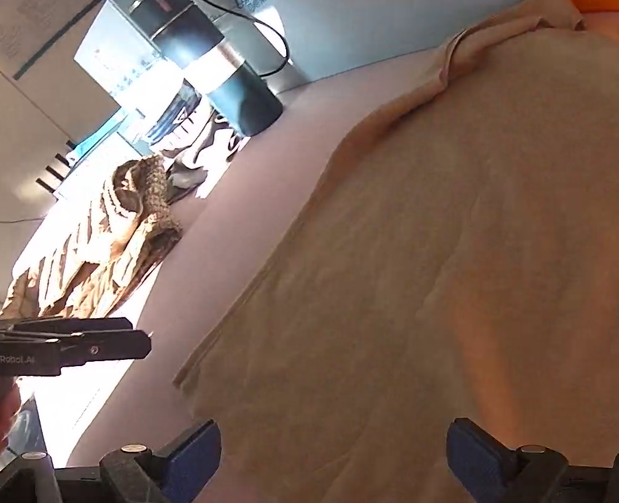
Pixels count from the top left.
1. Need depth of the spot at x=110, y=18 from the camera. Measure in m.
0.642 m
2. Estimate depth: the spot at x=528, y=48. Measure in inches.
11.9 in
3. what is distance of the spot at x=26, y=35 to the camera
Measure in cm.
184.8 cm
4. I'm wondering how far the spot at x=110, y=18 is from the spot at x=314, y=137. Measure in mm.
480 mm
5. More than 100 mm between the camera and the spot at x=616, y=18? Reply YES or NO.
YES
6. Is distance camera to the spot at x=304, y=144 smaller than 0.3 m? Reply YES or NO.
NO
